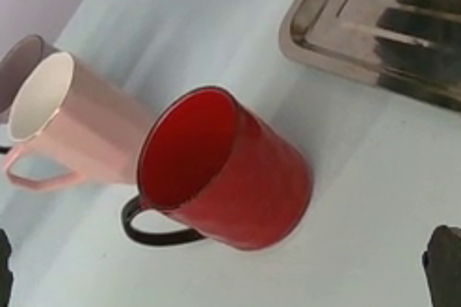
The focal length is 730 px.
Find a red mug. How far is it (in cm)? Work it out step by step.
Pixel: (209, 131)
Opposite edges: (138, 165), (309, 172)
Size in the image = sqrt((309 - 138)^2 + (172 - 165)^2) = 171 px
Actual size ≈ 11.5 cm
Distance = focal length * actual size / size in the image = 730 * 11.5 / 171 = 49.1 cm
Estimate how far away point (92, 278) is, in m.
0.62
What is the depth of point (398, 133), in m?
0.47
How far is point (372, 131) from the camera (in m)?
0.48
